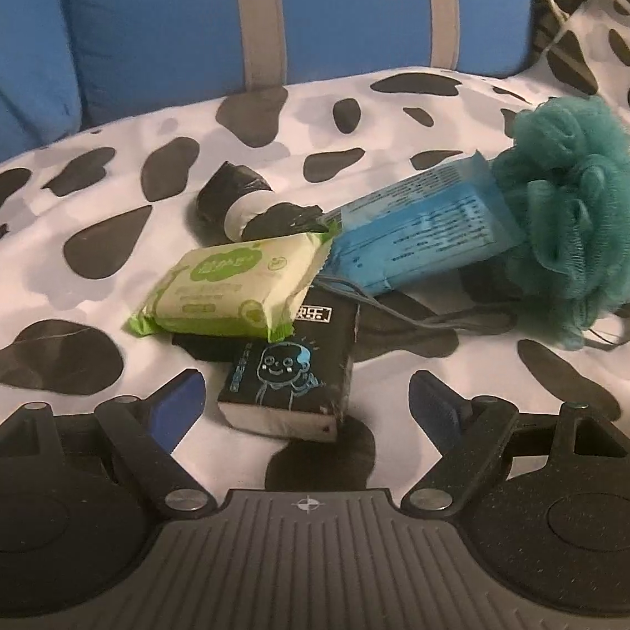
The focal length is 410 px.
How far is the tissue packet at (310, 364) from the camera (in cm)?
17.4
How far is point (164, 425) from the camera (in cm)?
10.6
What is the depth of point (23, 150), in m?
0.324
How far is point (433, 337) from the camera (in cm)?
20.1
